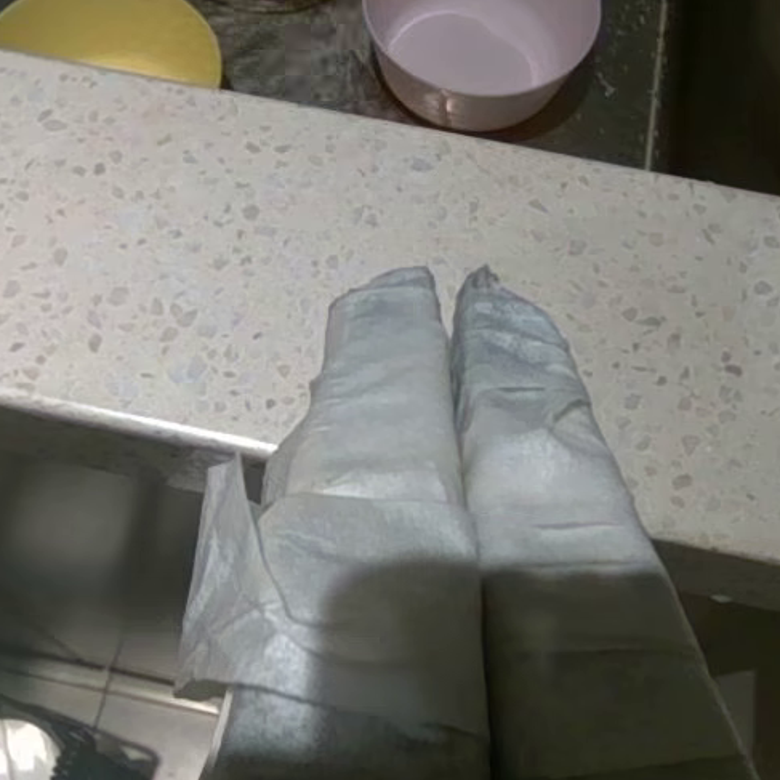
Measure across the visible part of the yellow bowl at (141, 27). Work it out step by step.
Real size: about 10.8 cm
Edges: (12, 3), (218, 42)
Size in pixels = sqrt((218 - 12)^2 + (42 - 3)^2) = 210 px
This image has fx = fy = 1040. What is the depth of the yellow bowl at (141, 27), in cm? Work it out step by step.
Distance = focal length * real size / size in pixels = 1040 * 10.8 / 210 = 53.5 cm
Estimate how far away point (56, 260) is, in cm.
25.8
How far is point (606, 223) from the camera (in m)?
0.27
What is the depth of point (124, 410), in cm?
24.3
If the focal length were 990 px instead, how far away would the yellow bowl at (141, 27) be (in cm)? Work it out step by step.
Distance = focal length * real size / size in pixels = 990 * 10.8 / 210 = 50.9 cm
